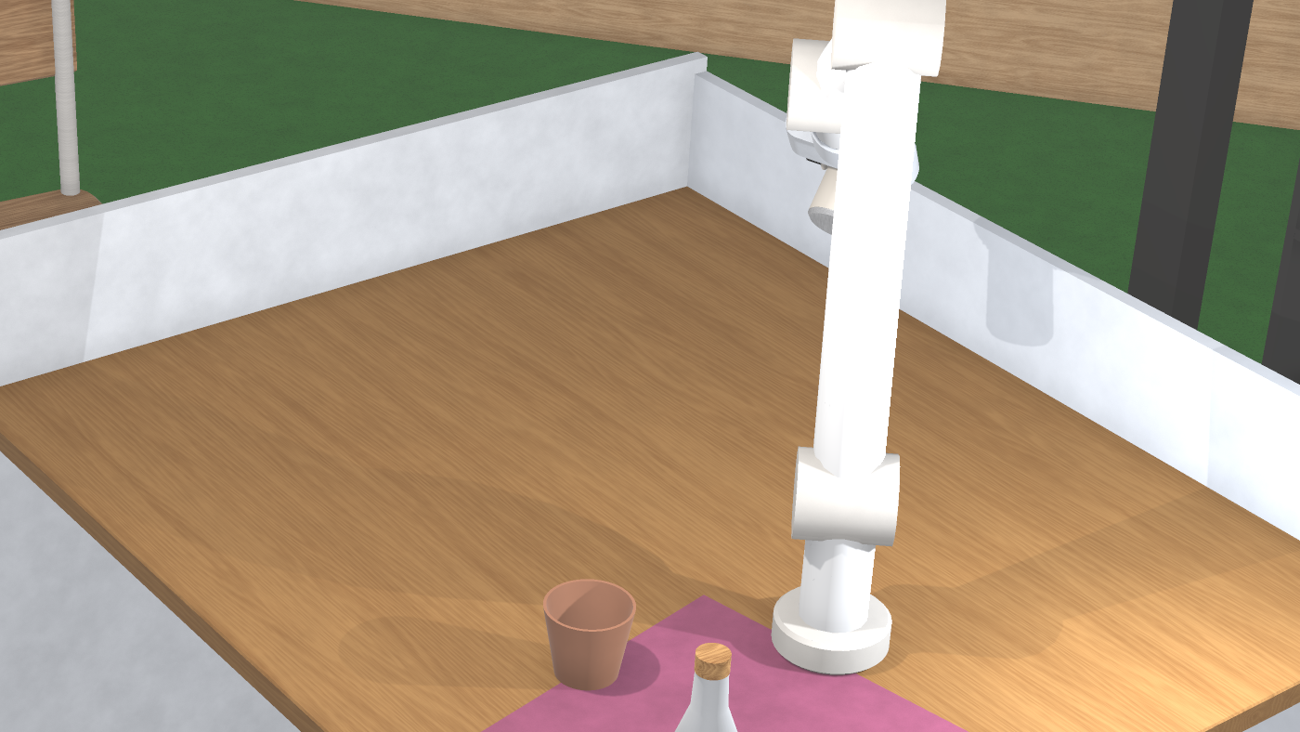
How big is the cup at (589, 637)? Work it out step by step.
Actual size ≈ 10.7 cm
Opposite edges: (589, 580), (589, 689)
Size in the image = 689 - 580 = 109 px
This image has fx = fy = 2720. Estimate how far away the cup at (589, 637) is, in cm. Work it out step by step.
Distance = focal length * actual size / size in the image = 2720 * 10.7 / 109 = 267.0 cm
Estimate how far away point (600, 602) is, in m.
2.616
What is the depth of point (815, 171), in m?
3.367
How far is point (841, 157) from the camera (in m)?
2.486
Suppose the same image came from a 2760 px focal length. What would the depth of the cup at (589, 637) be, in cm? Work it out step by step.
Distance = focal length * actual size / size in the image = 2760 * 10.7 / 109 = 270.9 cm
